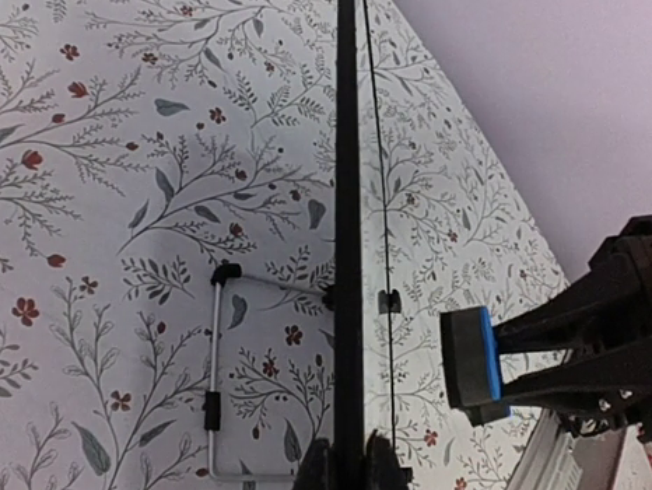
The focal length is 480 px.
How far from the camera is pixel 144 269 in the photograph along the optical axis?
0.31m

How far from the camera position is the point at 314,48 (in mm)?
540

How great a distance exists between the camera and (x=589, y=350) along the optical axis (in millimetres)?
200

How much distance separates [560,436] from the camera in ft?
1.80

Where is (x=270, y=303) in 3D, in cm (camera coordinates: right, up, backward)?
(-4.3, -4.5, -36.5)

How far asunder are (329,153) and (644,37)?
53.8cm

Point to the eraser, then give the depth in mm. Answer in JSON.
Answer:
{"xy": [473, 364], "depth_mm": 164}

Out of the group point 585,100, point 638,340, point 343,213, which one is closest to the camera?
point 343,213

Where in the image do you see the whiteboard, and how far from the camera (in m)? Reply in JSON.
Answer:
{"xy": [350, 164], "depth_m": 0.113}

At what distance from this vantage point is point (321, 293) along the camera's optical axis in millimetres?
401

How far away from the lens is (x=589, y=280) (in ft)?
0.61

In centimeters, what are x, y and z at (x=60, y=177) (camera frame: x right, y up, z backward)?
(-18.4, 4.4, -29.3)

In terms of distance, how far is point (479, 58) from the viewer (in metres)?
0.76

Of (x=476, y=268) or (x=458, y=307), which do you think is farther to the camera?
(x=476, y=268)

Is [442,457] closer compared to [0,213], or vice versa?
[0,213]

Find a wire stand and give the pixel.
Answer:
(213,410)

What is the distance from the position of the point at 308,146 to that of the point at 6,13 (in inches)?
12.22

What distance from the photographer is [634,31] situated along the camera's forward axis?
22.58 inches

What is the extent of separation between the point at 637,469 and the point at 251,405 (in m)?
0.76

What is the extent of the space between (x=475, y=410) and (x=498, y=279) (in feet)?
1.43
